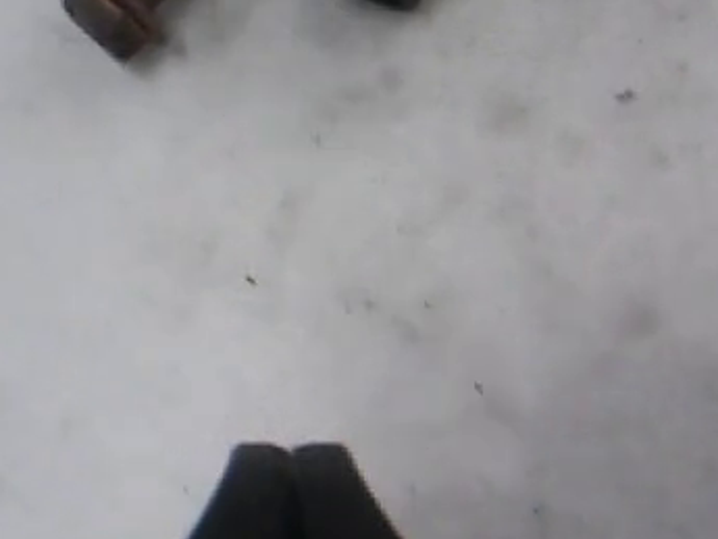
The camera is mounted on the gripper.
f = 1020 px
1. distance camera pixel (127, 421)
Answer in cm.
18.3
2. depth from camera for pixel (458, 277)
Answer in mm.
180
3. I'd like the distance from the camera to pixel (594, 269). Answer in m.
0.178
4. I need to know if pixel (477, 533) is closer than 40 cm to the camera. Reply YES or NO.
YES
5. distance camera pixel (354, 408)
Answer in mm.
180
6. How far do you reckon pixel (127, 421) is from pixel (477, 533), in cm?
6.5
